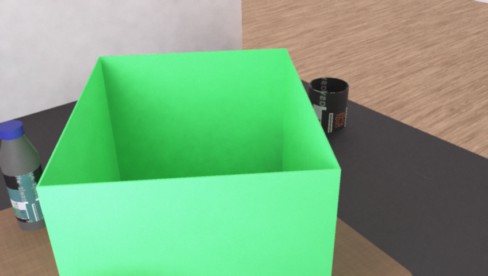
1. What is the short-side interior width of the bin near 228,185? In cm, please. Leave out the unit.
24.9
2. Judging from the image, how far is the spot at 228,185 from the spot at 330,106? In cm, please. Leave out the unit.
51.7
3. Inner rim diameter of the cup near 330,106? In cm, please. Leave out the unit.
7.0
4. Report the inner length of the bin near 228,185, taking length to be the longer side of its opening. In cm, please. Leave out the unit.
30.1
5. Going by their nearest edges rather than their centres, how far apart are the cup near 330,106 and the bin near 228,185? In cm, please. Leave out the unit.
17.6
